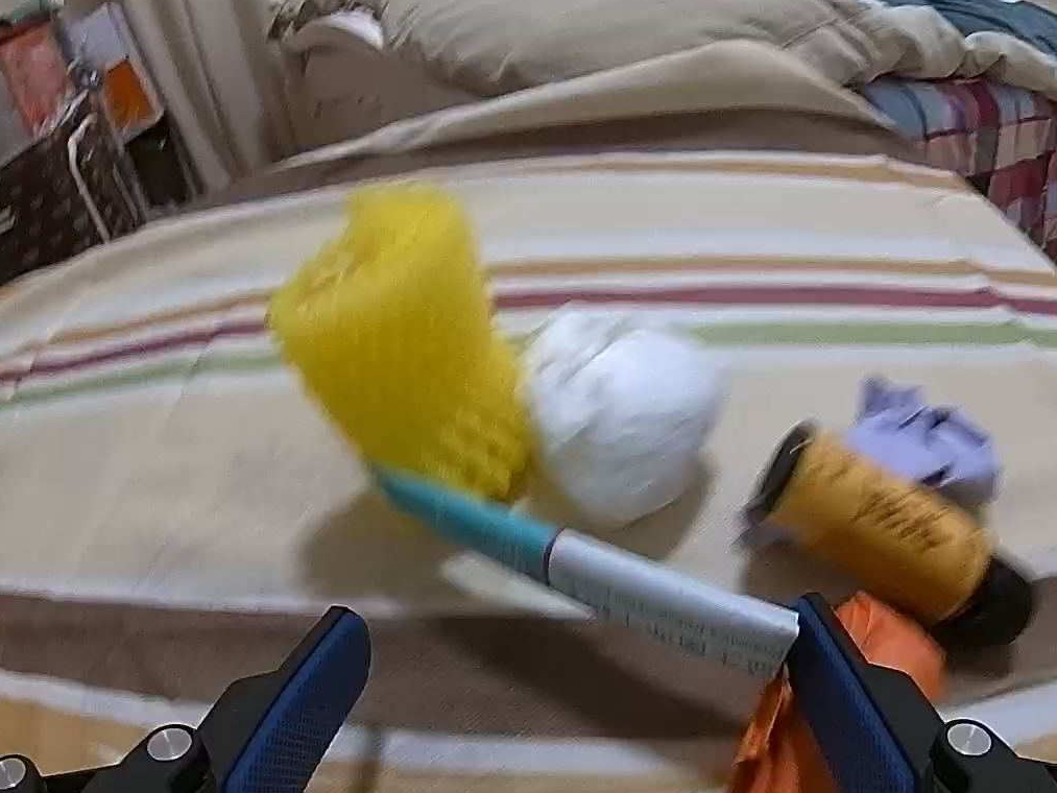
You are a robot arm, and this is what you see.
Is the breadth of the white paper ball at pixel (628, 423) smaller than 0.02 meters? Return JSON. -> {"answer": false}
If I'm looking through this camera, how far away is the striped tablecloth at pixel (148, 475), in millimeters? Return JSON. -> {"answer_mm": 180}
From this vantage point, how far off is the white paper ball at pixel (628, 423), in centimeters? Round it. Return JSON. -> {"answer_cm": 14}
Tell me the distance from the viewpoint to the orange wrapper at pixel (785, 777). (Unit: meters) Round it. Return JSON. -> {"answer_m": 0.10}
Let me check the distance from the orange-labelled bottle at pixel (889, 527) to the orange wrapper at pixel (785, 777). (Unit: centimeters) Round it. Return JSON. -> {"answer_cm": 5}
